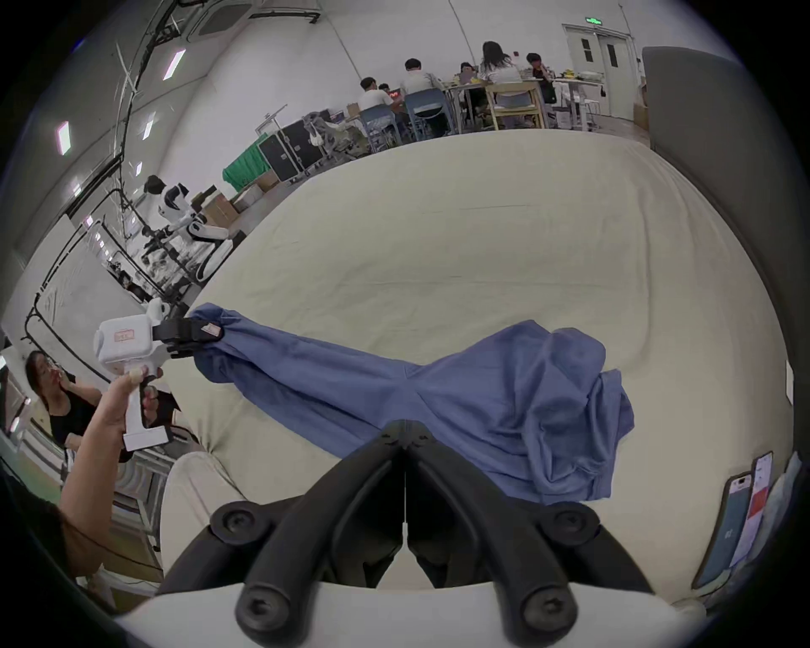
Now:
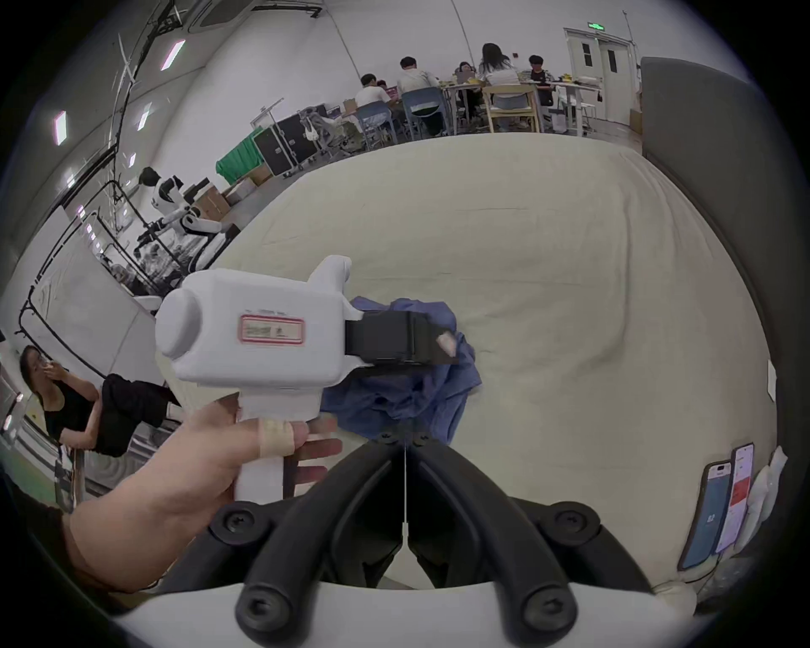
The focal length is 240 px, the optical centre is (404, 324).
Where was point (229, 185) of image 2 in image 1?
[237, 192]
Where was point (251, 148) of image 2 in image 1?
[257, 155]
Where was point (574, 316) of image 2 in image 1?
[597, 319]
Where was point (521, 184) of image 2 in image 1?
[531, 180]
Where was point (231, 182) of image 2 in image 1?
[239, 188]
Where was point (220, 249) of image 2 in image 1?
[226, 255]
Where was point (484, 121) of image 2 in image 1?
[487, 121]
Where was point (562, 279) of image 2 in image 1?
[581, 279]
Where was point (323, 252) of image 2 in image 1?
[326, 256]
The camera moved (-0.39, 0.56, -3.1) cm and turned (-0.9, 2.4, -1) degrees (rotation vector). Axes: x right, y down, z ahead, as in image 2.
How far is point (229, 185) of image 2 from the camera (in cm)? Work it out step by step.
Same point in image 1: (237, 192)
Lens distortion: too large to triangulate
Depth ≈ 581.3 cm
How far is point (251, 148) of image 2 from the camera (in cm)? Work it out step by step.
Same point in image 1: (257, 155)
Lens distortion: too large to triangulate
Depth ≈ 517.6 cm
